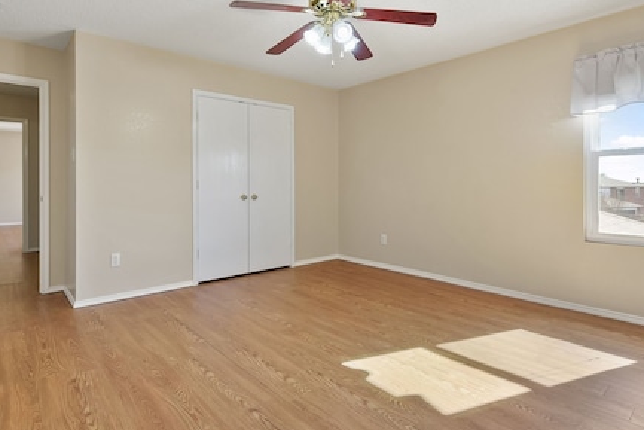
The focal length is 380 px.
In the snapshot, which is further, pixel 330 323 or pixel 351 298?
pixel 351 298

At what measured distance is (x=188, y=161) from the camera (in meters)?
4.10

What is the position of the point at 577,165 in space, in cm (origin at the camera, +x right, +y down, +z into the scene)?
(219, -43, 319)

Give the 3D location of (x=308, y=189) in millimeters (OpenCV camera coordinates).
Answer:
(-176, -363, 5232)

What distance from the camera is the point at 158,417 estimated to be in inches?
74.4

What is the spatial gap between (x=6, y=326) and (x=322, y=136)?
12.6ft

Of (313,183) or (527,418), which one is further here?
(313,183)

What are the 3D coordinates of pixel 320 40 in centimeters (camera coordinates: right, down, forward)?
(-1, -117, 247)

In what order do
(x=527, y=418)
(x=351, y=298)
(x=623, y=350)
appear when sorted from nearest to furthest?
(x=527, y=418), (x=623, y=350), (x=351, y=298)

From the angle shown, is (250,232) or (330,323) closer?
(330,323)

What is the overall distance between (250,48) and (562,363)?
363 cm

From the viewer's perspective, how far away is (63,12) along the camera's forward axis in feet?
9.70

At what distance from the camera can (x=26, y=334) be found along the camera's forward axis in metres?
2.90

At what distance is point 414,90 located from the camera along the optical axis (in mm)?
4417

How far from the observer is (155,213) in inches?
154

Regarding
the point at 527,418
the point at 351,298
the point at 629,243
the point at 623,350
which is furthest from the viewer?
the point at 351,298

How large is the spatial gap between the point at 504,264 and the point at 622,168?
4.23 ft

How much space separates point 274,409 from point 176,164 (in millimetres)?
2857

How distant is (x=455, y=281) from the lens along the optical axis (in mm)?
4170

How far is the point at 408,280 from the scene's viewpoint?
438cm

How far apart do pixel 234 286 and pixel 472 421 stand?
2.87 m

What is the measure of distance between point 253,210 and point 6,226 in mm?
8338

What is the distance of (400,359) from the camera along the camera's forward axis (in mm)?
2470
